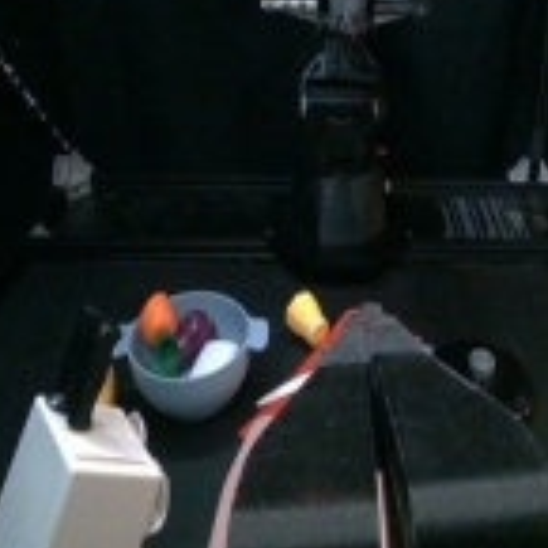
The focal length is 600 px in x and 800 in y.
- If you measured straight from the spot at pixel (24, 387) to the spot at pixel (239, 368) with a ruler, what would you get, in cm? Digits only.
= 22.4
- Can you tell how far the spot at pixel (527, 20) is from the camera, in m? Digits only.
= 0.800
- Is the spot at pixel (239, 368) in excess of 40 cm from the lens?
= Yes.
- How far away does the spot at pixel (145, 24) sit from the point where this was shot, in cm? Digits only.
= 86.4
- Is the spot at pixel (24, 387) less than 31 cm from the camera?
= No.
